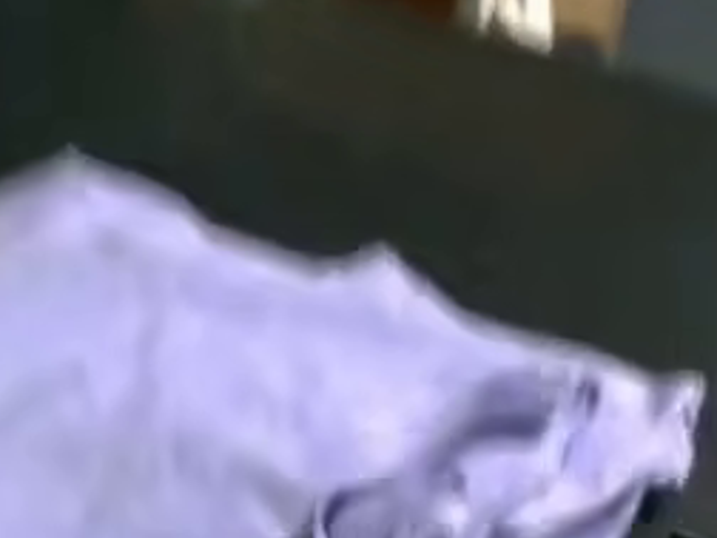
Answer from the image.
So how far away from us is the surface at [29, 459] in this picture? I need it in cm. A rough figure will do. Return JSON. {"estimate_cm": 27}
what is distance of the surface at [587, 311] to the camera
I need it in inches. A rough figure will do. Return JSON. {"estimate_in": 15}
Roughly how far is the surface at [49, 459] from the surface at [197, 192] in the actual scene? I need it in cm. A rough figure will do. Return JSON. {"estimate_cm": 21}
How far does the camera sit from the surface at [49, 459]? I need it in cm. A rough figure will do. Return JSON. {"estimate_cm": 27}
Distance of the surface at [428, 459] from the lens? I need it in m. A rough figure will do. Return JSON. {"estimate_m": 0.26}
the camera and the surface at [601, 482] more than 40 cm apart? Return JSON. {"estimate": false}
